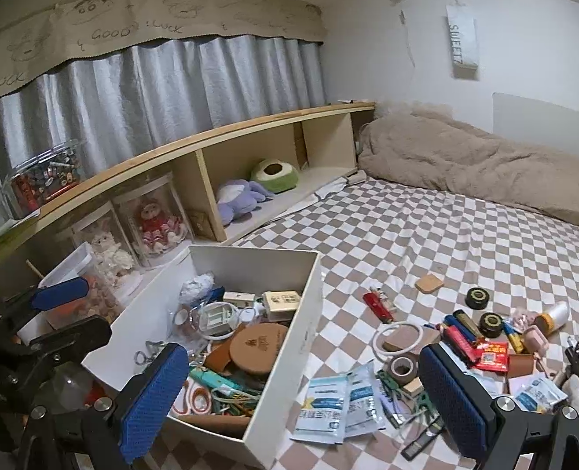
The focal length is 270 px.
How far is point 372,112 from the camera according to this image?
1.186 meters

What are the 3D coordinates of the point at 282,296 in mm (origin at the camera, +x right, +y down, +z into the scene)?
(-12, 100, 438)

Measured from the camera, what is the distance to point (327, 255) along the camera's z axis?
634 mm

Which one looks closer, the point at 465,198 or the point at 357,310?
the point at 357,310

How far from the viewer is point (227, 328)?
0.400 meters

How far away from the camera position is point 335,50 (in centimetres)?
122.1

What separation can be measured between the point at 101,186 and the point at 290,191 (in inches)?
25.59

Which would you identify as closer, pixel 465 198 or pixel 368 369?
pixel 368 369

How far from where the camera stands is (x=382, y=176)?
1012 mm

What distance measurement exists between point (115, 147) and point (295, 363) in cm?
80.3

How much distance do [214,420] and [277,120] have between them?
0.748 meters

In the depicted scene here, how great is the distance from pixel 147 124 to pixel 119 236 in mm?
399

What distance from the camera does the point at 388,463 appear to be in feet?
0.696

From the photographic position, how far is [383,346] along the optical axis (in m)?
0.383

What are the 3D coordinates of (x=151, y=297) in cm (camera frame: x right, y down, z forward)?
(-23.3, 9.8, 40.5)

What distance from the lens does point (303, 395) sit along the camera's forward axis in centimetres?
31.6

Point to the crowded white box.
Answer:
(307, 317)

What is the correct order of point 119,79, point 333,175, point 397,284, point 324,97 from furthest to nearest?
point 324,97, point 333,175, point 119,79, point 397,284
